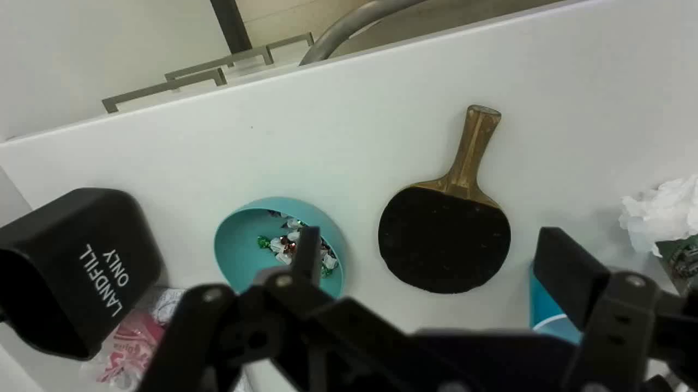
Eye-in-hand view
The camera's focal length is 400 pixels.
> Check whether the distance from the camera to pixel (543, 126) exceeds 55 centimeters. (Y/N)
N.
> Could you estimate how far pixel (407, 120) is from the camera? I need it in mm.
416 millimeters.
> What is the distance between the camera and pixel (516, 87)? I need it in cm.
37.3 centimeters.
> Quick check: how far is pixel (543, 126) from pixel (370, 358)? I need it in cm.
36.9 centimeters.
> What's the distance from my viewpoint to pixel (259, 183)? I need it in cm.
50.7 centimeters.
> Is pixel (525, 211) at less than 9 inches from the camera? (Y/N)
N.
